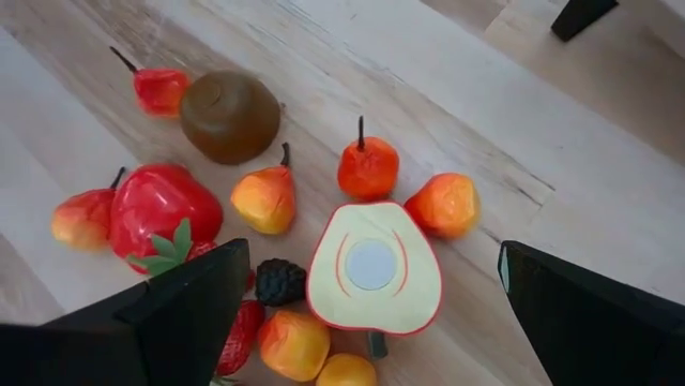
> Sweeping a sheet leftward across the whole view, which ends up covered last: the small orange fruit at x=444, y=204 or the pear?
the pear
> In the camera image, does the pear fail to be on the gripper's right?
yes
> To put a marker next to the small orange fruit at x=444, y=204 on the side nearest the dark berry, should it go on the left or right of the small orange fruit at x=444, y=204 in the photo?
left
> A curtain is raised over the photo from its bottom edge. Which of the halved apple or the small orange fruit at x=444, y=204 gets covered first?
the halved apple
